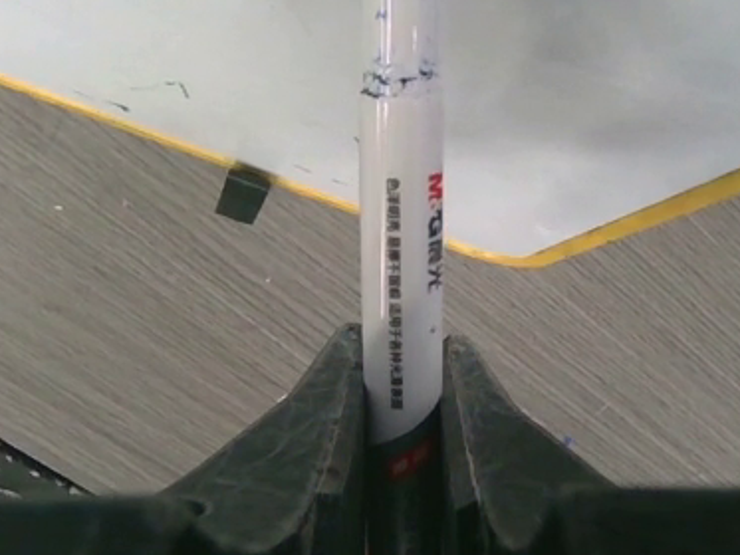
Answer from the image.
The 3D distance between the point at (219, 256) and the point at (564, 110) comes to 18.6 centimeters.
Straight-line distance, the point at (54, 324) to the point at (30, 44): 14.3 centimeters.
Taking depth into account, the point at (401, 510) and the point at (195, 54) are 11.5 centimeters apart.
